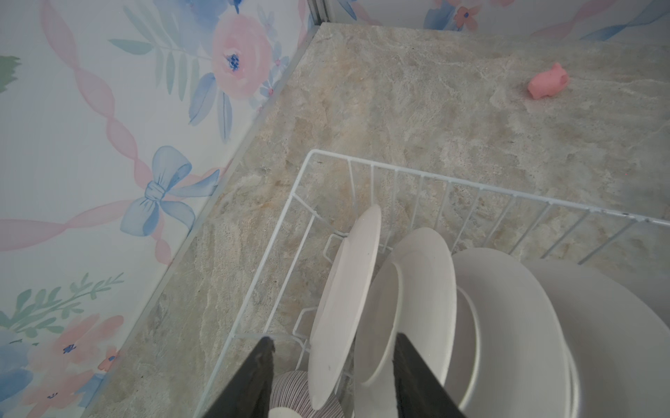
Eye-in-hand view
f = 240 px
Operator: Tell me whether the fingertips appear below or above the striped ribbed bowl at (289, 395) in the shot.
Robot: above
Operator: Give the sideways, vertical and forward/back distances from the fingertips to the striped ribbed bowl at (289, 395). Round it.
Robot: left 0.04 meters, then down 0.17 meters, then forward 0.08 meters
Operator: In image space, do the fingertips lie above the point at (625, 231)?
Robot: no
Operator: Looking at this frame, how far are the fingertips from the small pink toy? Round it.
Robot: 0.44 meters
